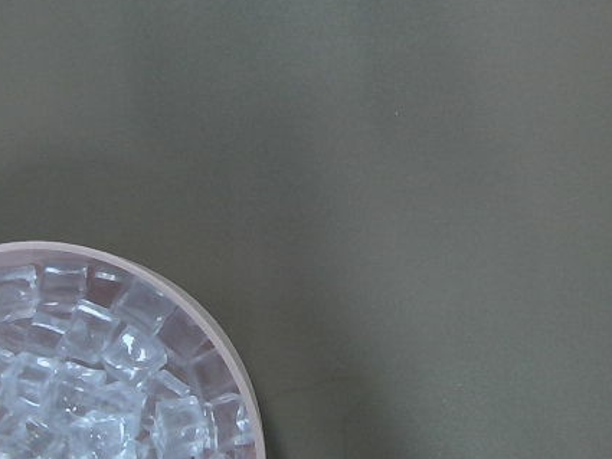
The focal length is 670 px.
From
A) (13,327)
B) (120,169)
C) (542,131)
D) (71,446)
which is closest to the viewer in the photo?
(71,446)

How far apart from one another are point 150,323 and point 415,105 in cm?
17.9

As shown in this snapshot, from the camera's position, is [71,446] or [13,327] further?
[13,327]

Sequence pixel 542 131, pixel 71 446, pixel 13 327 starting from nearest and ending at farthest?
pixel 71 446 → pixel 13 327 → pixel 542 131

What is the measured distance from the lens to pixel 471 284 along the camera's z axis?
36.1 centimetres

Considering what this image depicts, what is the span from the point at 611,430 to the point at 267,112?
0.251 metres

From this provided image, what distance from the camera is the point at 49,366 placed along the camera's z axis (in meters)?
0.324

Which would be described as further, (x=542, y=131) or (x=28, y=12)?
(x=28, y=12)

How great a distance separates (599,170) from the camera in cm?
35.2

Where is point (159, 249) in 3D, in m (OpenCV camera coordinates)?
(-0.084, 0.012, 0.377)

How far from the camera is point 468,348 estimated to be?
36.3cm

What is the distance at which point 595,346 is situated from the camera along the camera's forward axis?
0.357 meters

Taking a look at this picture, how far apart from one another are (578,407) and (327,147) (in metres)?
0.194

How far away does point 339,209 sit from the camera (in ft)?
1.201

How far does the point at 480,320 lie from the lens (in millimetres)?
362

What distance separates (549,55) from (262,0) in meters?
0.154

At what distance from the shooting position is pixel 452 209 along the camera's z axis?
36.0 centimetres

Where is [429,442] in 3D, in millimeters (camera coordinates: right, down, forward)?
(68, 117, 368)

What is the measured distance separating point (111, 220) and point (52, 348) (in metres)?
0.085

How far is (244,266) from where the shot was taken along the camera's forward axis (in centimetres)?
37.3

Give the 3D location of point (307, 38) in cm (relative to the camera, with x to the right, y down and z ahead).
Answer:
(0.1, -10.4, 36.4)

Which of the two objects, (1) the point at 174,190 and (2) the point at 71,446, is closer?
(2) the point at 71,446

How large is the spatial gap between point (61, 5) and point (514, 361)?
0.321 m
